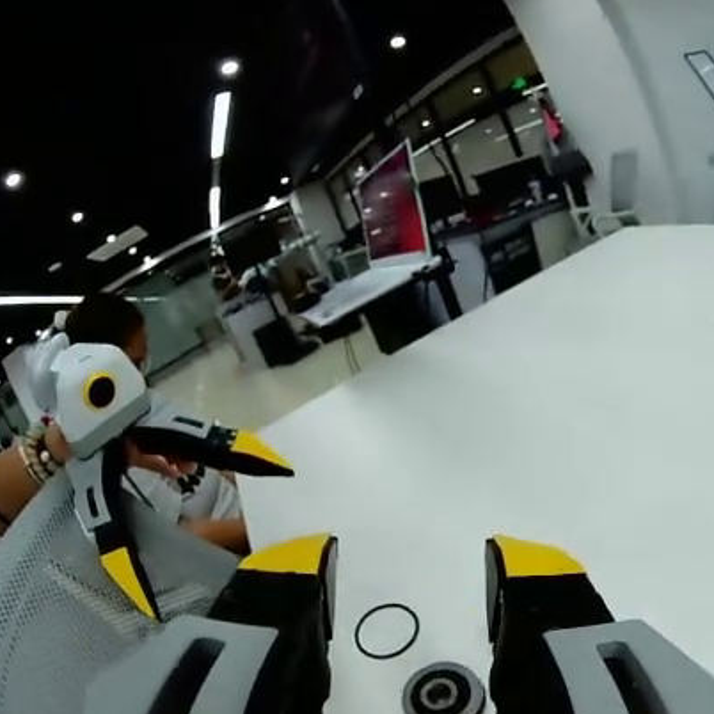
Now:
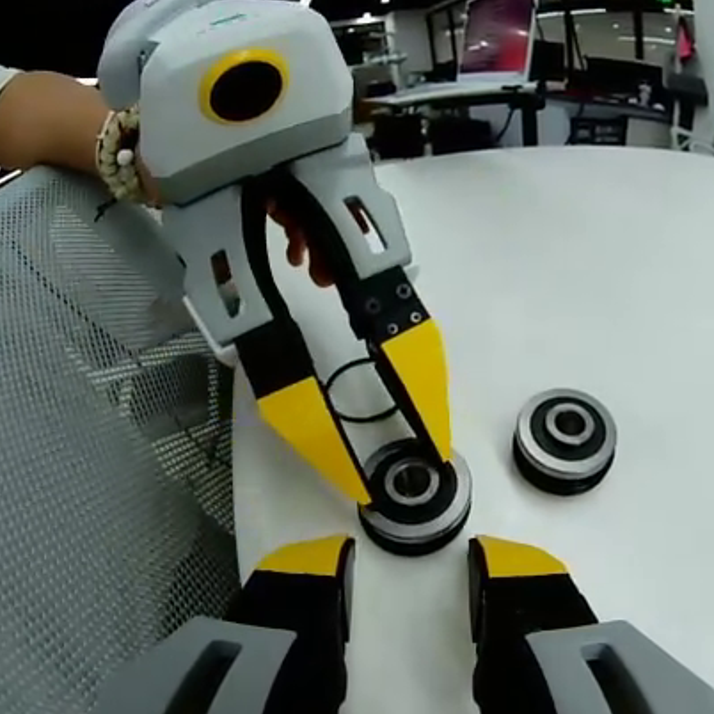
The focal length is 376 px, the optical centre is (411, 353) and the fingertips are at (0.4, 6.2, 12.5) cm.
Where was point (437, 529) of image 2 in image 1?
out of view
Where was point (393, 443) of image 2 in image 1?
[423, 669]
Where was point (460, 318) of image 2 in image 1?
[451, 523]
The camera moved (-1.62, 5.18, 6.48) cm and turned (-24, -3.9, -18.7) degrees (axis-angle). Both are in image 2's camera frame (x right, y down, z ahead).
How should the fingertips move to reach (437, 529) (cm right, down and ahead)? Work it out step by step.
In image 1: out of view, so can't triangulate
Depth ~ 11.4 cm
Right of the camera ~ 0.9 cm
Down from the camera ~ 5.8 cm
Offset = (right, down, depth) - fingertips = (0.9, 5.8, 11.4) - (0.4, 6.2, 12.5) = (0.5, -0.4, -1.1) cm
Between the fingers? yes
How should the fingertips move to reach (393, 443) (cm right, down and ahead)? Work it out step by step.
In image 1: (423, 669)
Lens distortion: too large to triangulate
Depth ~ 14.1 cm
Right of the camera = (x - centre x) * depth / focal length = (393 - 411) * 14.1 / 376 = -0.7 cm
Down from the camera = (y - centre y) * depth / focal length = (443 - 353) * 14.1 / 376 = 3.4 cm
Offset = (right, down, depth) - fingertips = (-0.7, 3.4, 14.1) - (0.4, 6.2, 12.5) = (-1.1, -2.8, 1.6) cm
Between the fingers? no
